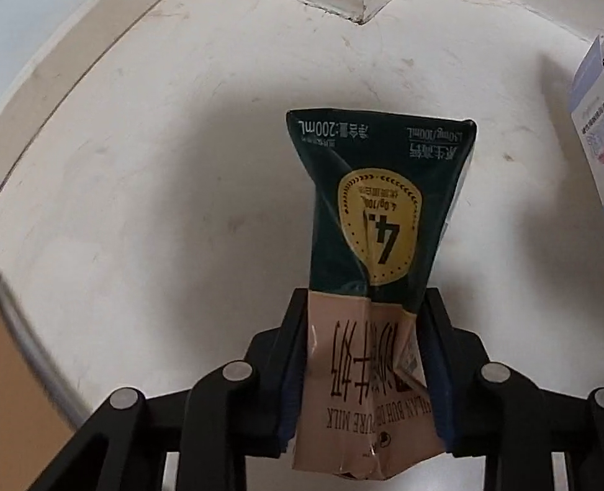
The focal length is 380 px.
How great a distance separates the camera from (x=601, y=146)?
0.386 feet

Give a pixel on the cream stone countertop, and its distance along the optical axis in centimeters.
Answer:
(187, 107), 19.5 centimeters

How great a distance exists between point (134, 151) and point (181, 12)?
0.115m

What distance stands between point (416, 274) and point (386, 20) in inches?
6.86

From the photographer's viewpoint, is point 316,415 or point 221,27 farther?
point 221,27

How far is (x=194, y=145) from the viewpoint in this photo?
0.611 ft

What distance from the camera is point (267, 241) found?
0.541 ft

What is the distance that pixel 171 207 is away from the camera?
178 millimetres

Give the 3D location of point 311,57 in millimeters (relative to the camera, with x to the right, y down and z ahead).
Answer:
(3, -102, 191)

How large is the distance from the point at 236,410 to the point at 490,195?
0.452 ft

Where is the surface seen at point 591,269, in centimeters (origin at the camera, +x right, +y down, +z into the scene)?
(12.8, 1.4, 13.5)

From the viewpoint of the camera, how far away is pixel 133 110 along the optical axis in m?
0.202

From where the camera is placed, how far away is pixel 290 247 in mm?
163

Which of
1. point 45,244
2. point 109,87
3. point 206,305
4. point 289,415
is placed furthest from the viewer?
point 109,87

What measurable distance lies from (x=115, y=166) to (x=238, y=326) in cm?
11.4

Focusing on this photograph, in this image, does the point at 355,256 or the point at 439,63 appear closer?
the point at 355,256

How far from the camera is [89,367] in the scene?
0.534 ft

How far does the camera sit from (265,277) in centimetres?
16.1
